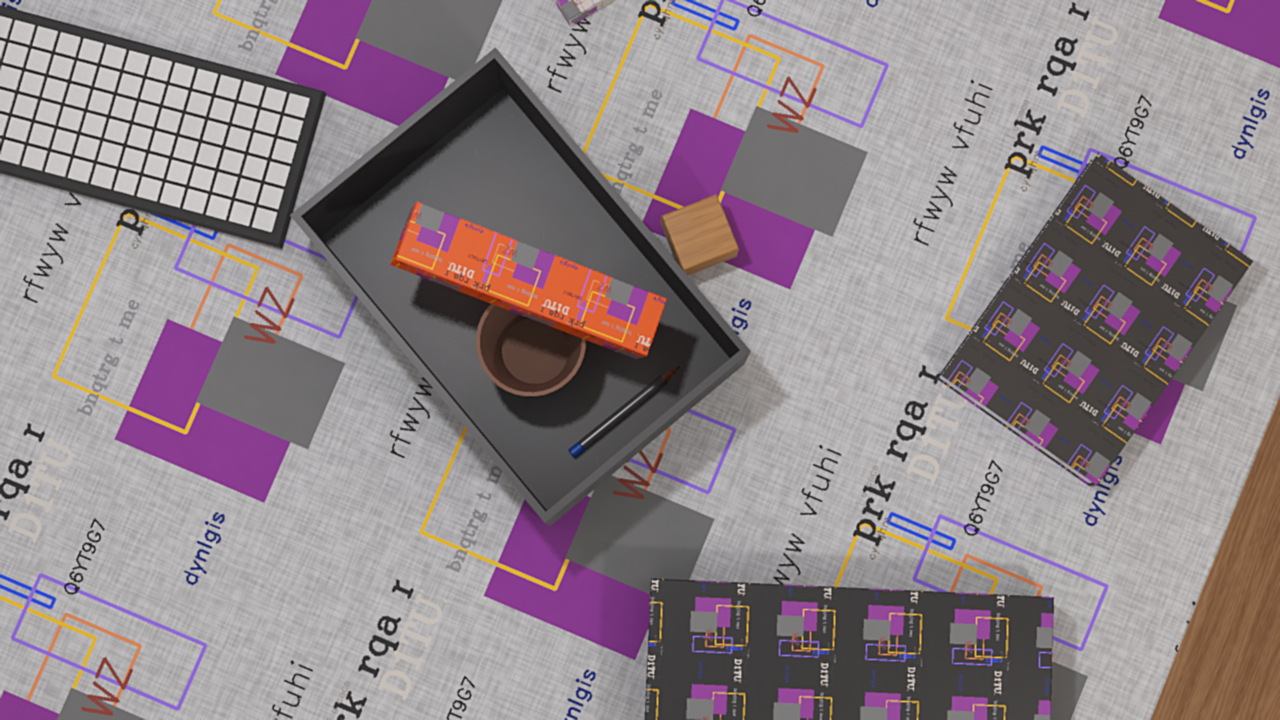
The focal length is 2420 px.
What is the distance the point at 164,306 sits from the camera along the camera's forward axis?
192.9 centimetres

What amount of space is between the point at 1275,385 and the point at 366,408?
723 mm

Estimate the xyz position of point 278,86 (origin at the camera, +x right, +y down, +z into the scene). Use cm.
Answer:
(-28.9, -21.8, 193.0)

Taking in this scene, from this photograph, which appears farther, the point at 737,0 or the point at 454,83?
the point at 737,0

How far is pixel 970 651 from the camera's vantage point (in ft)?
6.071

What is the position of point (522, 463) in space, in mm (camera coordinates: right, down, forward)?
(-93, 82, 1916)

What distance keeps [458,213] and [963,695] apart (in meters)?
0.548

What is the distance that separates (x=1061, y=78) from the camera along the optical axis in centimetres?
194.6

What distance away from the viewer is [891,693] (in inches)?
72.75

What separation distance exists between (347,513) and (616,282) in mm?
299

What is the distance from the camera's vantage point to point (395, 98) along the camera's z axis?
1.944 m

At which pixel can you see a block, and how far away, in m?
[699,235], 1.887 m

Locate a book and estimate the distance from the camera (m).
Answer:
(1095, 320), 1.896 m

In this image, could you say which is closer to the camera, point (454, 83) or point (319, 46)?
point (454, 83)

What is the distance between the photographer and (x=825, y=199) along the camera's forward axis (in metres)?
1.937

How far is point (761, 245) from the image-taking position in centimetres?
193.4

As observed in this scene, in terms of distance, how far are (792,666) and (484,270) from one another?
0.384 meters

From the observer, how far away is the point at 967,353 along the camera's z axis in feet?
6.213
